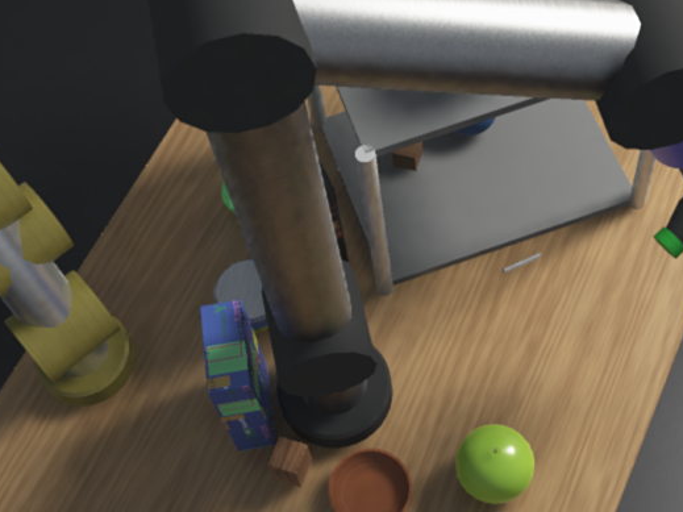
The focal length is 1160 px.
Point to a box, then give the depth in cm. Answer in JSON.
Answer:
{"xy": [237, 375], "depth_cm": 114.4}

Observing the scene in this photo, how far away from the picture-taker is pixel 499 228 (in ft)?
4.52

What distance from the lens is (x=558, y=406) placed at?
1.28 meters

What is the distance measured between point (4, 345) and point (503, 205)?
4.281 feet

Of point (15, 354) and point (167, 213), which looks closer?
point (167, 213)

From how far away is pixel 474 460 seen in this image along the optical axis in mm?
1186

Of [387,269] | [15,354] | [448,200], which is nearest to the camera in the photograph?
[387,269]

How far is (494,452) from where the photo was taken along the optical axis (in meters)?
1.18

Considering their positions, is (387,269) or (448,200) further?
(448,200)

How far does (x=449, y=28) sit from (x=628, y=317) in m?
0.66

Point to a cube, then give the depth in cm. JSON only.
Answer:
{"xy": [408, 157], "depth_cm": 140.6}

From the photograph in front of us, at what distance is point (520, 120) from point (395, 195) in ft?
0.61

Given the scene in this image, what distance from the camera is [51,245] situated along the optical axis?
1.19 metres

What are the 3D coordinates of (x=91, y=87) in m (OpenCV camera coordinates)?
(-0.566, -0.381, 2.629)

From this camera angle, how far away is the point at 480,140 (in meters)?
1.44

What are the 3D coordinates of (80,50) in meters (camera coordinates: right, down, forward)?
(-0.602, -0.474, 2.684)

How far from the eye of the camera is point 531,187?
140.1 centimetres

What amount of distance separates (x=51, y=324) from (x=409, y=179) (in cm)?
46.7

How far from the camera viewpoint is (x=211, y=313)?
3.871 feet

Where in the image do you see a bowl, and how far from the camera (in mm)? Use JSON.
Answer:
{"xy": [370, 488], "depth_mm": 1251}
